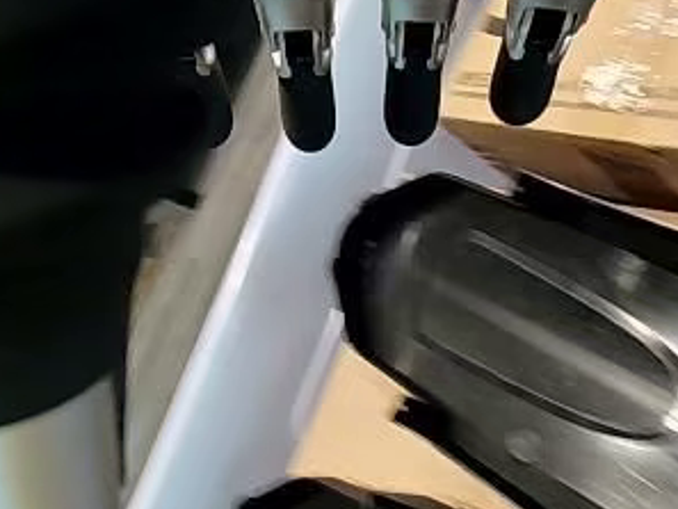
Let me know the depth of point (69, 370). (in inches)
2.9 inches
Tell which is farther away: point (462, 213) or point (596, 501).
point (462, 213)
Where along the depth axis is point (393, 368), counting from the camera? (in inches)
13.9 inches
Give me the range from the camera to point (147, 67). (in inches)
2.4 inches
